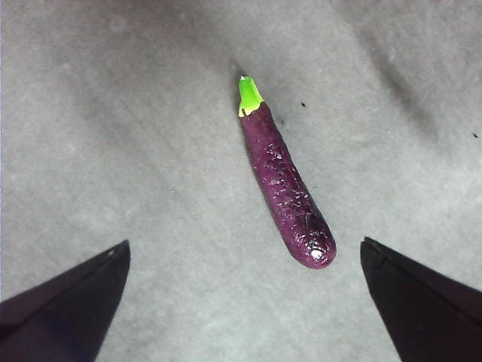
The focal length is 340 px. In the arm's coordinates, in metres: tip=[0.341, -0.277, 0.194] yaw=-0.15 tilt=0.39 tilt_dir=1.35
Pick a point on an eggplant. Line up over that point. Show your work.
Eggplant: pixel (303, 228)
Spot straight below the gripper: (240, 216)
Offset right in the image ≈ 0.052 m
Offset up in the image ≈ -0.007 m
Image right, in the arm's axes = (cos(yaw), sin(yaw)) = (cos(-0.15), sin(-0.15)) = (0.989, -0.149)
Image up, in the arm's axes = (-sin(yaw), cos(yaw)) = (0.149, 0.989)
Move = offset right × image right + offset up × image up = 0.052 × (0.989, -0.149) + (-0.007) × (0.149, 0.989) = (0.050, -0.015) m
Goal = tip + move = (0.341, -0.277) + (0.050, -0.015) = (0.391, -0.292) m
Distance to move = √(0.050² + (-0.015)²) = 0.052 m
Lined up before moving (within 0.02 m)? 0.052 ≥ 0.02, so no
